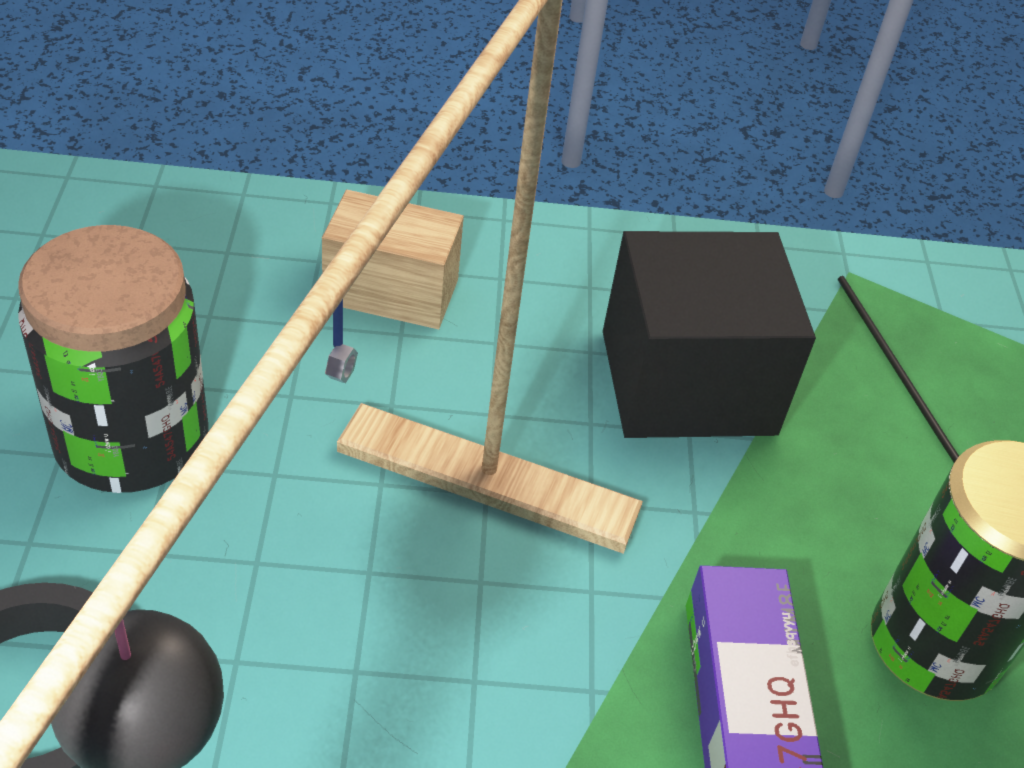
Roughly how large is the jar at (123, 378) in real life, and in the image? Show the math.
Real size ≈ 13.3 cm
Edge pixels: (85, 228), (152, 487)
Size in the image = √((152 - 85)² + (487 - 228)²) = 268 px
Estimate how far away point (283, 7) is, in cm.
204.9
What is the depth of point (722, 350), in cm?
66.6
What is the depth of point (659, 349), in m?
0.661
